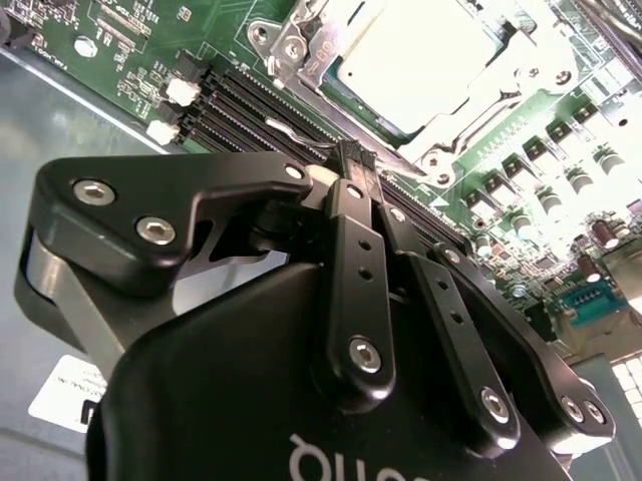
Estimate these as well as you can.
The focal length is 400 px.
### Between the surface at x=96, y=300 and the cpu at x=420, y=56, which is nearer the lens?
The surface at x=96, y=300.

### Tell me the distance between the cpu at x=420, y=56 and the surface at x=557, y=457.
0.124 meters.

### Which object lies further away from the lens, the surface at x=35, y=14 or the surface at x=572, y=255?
The surface at x=572, y=255.

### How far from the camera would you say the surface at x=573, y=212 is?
0.180 meters.

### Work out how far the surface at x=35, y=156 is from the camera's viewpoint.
0.137 meters.

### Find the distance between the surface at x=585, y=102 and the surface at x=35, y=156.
0.201 meters.

